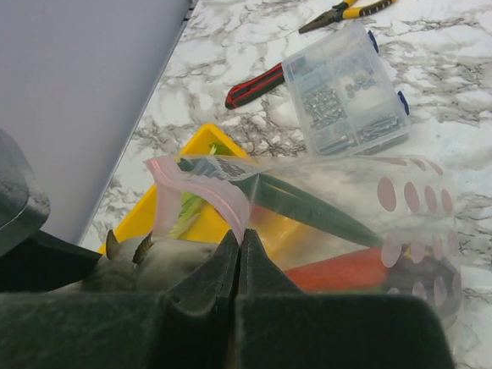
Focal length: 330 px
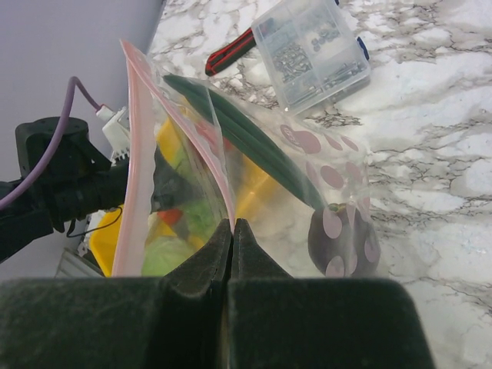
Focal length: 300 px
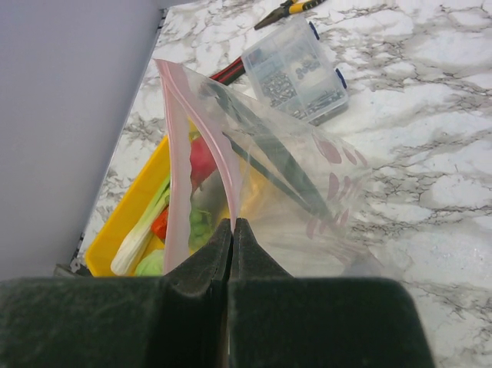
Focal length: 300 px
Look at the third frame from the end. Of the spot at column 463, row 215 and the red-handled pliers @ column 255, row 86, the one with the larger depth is the red-handled pliers @ column 255, row 86.
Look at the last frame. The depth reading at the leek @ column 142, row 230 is 593 mm.
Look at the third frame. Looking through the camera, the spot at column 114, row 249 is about 628 mm away.
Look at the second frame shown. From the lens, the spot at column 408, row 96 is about 411 mm away.
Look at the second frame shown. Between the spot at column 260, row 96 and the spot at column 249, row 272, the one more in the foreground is the spot at column 249, row 272.
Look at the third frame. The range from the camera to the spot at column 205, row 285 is 71 mm.
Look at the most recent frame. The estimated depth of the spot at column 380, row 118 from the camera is 466 mm.
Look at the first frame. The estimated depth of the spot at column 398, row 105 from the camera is 429 mm.
